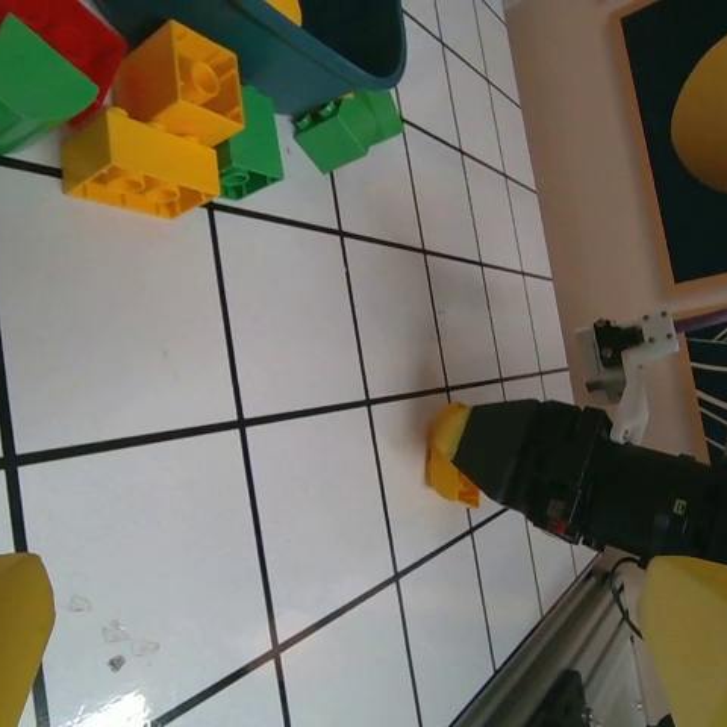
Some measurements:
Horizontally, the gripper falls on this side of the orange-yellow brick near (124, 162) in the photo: right
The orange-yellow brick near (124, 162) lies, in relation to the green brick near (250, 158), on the left side of it in the image.
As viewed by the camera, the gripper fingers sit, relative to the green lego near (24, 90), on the right.
